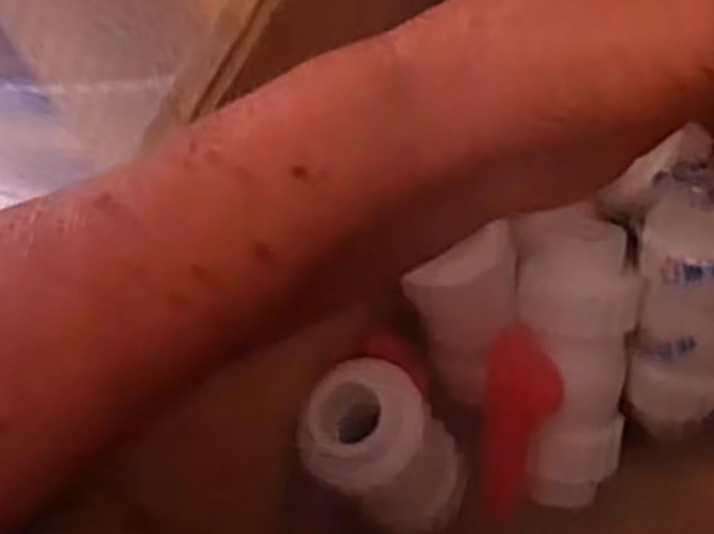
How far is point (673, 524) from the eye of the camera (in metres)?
0.47

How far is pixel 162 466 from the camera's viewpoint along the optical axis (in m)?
0.29

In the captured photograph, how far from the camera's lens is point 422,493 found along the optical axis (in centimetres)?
47.2

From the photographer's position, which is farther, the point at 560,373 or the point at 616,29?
the point at 560,373

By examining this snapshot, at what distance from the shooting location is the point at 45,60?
0.63m

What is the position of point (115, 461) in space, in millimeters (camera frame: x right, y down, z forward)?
(-60, 49, 272)

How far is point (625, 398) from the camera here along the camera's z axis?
46.2 centimetres

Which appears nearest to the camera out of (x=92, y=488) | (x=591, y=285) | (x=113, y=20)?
(x=92, y=488)

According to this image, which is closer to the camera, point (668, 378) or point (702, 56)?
point (702, 56)

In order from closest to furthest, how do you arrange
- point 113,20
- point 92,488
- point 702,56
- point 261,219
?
1. point 702,56
2. point 261,219
3. point 92,488
4. point 113,20

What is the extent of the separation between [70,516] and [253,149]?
0.367 ft

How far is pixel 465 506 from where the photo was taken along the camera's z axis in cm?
47.3

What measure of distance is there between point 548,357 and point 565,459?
0.164 ft

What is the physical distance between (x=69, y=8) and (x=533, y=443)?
353mm

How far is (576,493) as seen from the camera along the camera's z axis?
0.48 m

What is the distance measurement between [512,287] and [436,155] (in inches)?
9.31

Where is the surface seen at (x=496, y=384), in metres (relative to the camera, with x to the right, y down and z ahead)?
(0.057, 0.048, 0.437)

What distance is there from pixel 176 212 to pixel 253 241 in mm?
18

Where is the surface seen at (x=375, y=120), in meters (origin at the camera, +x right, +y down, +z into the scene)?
(0.004, -0.030, 0.219)

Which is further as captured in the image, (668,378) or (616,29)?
(668,378)

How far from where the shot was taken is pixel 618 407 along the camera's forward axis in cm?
46.1

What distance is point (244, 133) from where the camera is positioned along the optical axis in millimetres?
230

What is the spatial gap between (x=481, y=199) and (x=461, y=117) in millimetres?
30
